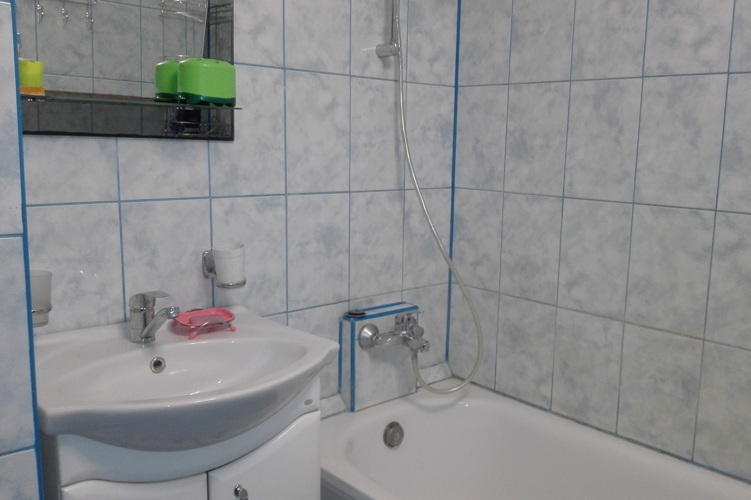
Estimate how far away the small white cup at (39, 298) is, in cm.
116.6
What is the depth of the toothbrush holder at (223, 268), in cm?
145.0
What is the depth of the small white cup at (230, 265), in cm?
143.7
